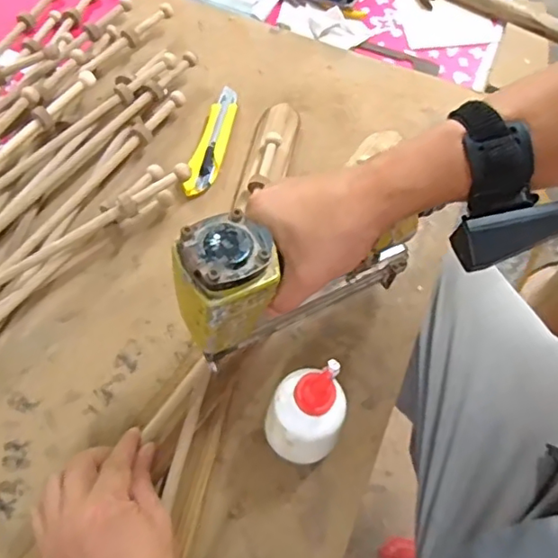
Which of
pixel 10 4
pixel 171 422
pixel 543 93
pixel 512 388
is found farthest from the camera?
pixel 10 4

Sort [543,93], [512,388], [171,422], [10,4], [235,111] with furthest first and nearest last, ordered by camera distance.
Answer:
1. [10,4]
2. [235,111]
3. [512,388]
4. [171,422]
5. [543,93]

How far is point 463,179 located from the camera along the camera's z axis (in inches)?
14.02

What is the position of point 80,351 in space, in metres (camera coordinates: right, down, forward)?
(-0.189, 0.069, 0.528)

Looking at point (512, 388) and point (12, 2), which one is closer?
point (512, 388)

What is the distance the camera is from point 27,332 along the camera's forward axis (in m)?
0.530

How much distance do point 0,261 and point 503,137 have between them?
46.6 cm

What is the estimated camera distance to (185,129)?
2.135ft

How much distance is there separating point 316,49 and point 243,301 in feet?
1.549

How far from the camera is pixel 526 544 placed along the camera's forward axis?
461mm

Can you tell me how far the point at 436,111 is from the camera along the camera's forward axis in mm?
673

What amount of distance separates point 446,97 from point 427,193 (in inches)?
14.55

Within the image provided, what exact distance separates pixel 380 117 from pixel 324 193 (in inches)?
13.78

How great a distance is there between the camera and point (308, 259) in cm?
37.8

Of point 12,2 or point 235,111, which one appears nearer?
point 235,111

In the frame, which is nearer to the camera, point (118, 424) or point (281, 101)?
point (118, 424)

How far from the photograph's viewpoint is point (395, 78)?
705mm

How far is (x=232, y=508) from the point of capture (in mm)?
480

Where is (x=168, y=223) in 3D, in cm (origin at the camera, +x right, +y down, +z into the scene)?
(-11.9, -6.0, 60.3)

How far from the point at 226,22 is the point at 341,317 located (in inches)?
16.98

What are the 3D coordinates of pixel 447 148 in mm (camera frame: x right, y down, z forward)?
(103, -80, 351)

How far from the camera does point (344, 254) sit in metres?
0.375

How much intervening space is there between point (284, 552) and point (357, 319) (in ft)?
0.718
